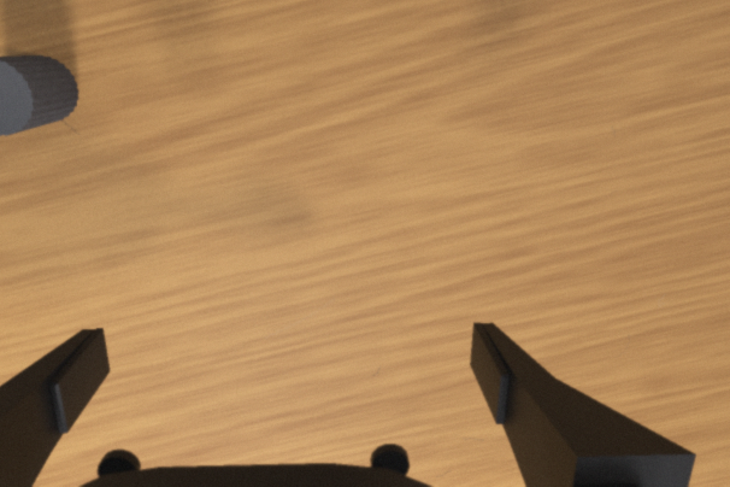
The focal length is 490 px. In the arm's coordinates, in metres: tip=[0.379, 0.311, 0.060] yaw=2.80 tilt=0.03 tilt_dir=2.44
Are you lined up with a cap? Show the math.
Cap: at (15, 93)
Where the gripper would land: (301, 231)
Offset right in the image ≈ -0.079 m
Offset up in the image ≈ 0.055 m
Image right, in the arm's axes = (cos(yaw), sin(yaw)) = (cos(2.80), sin(2.80)) = (-0.942, 0.335)
Image up, in the arm's axes = (-sin(yaw), cos(yaw)) = (-0.335, -0.942)
Move = offset right × image right + offset up × image up = -0.079 × (-0.942, 0.335) + 0.055 × (-0.335, -0.942) = (0.056, -0.078) m
Target = tip + move = (0.379, 0.311) + (0.056, -0.078) = (0.435, 0.233) m
Length of the move = √(0.056² + (-0.078)²) = 0.096 m
Lined up (within 0.02 m)? 0.096 ≥ 0.02, so no
